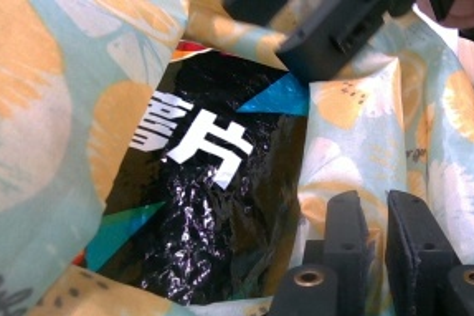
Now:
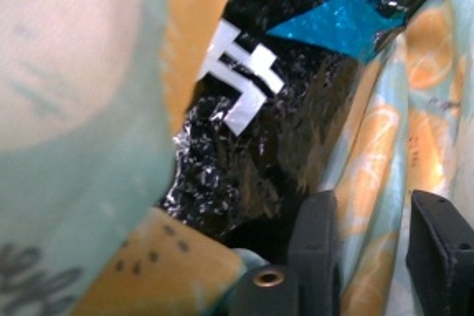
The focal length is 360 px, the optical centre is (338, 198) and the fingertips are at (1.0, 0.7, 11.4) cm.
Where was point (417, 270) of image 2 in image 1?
[392, 275]
